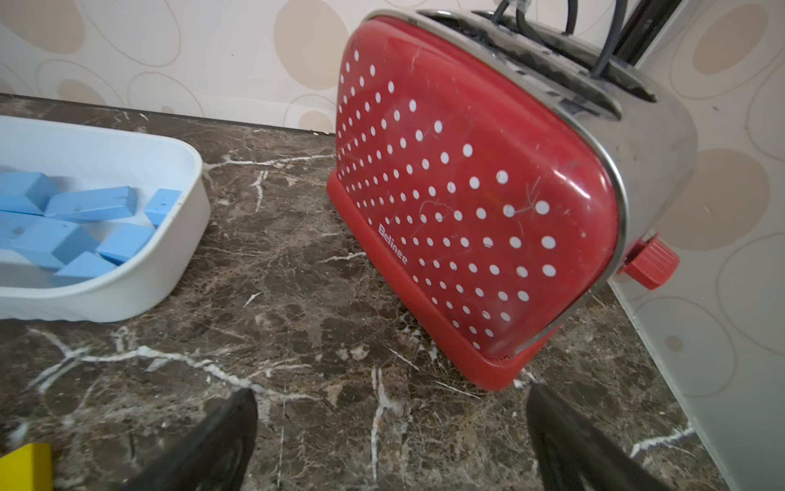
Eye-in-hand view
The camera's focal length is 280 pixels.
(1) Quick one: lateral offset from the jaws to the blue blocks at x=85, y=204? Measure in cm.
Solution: 29.6 centimetres left
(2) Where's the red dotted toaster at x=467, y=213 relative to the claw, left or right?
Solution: right
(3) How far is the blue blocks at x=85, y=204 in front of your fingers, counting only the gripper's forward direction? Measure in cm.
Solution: about 18.7 centimetres
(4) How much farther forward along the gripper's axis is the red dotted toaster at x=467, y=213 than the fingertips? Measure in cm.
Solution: about 9.4 centimetres
